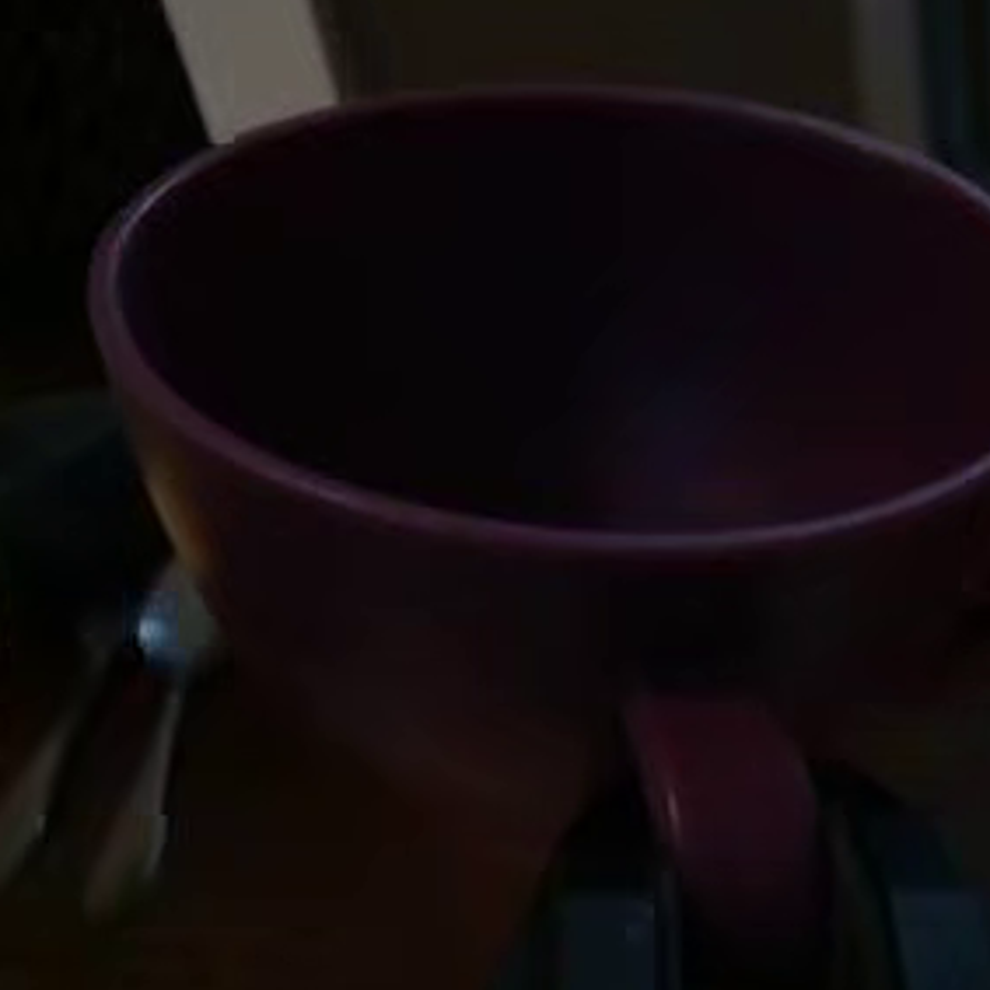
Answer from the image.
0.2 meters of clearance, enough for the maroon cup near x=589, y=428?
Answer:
Yep.
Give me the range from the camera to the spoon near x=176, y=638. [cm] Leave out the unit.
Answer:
44.3
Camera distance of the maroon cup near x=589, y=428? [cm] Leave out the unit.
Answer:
17.7
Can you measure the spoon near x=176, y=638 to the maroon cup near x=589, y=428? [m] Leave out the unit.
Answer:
0.297
